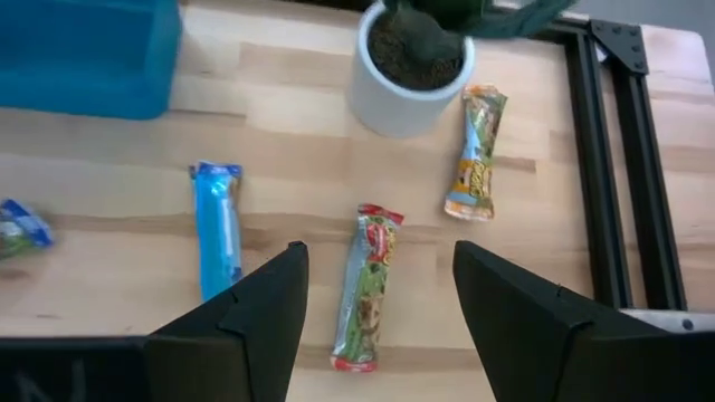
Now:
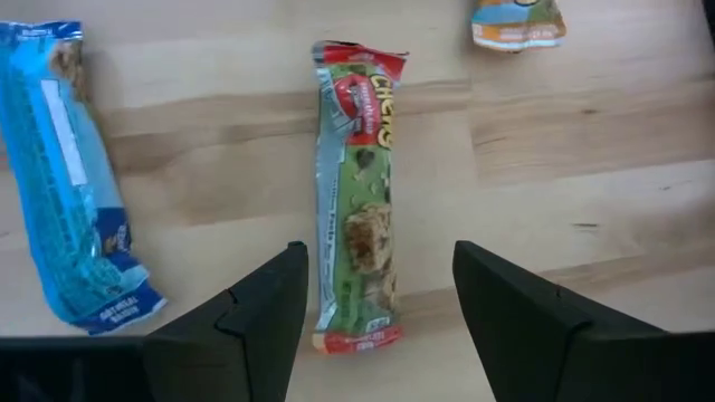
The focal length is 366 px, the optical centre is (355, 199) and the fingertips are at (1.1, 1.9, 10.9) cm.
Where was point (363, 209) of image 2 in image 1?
[368, 294]
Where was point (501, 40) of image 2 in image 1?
[460, 212]
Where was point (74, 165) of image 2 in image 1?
[228, 243]
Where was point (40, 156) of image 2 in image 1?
[217, 236]
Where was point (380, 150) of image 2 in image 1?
[383, 265]
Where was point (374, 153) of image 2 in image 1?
[380, 266]
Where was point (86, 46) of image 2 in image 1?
[239, 176]
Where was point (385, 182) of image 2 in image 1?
[383, 282]
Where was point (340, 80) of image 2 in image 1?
[369, 225]
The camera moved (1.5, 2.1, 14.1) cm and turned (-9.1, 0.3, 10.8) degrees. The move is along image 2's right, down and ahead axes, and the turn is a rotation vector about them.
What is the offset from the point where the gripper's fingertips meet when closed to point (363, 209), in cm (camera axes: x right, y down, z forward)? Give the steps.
In image 1: (368, 294)
Lens distortion: small, but there's too little parallax to triangulate reliably
Depth: about 14.4 cm
Right of the camera = (x - centre x) * depth / focal length = (363 - 355) * 14.4 / 366 = 0.3 cm
Down from the camera = (y - centre y) * depth / focal length = (209 - 199) * 14.4 / 366 = 0.4 cm
Offset = (right, down, depth) - fingertips = (0.3, 0.4, 14.4) - (1.1, 1.9, 10.9) = (-0.8, -1.5, 3.5) cm
Between the fingers? no
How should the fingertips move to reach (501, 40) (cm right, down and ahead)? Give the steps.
In image 1: (460, 212)
Lens distortion: small
With the camera's turn undone = (460, 212) rotated by (9.1, -0.3, -10.8) degrees = (454, 134)
Disparity in y = 134 - 40 = 94 px
Pixels from centre = 134 - 199 = -65 px
Depth = (focal length * move down - pixels from centre * move ahead) / disparity = (366 * 2.1 - (-65) * 14.1) / 94 = (768.6 - (-916.5)) / 94 = 1685.1 / 94 = 17.9 cm
Right of the camera = (x - centre x) * depth / focal length = (501 - 355) * 17.9 / 366 = 7.1 cm
Down from the camera = (y - centre y) * depth / focal length = (40 - 199) * 17.9 / 366 = -7.8 cm
Offset = (right, down, depth) - fingertips = (7.1, -7.8, 17.9) - (1.1, 1.9, 10.9) = (6.0, -9.7, 7.0) cm
Between the fingers? no
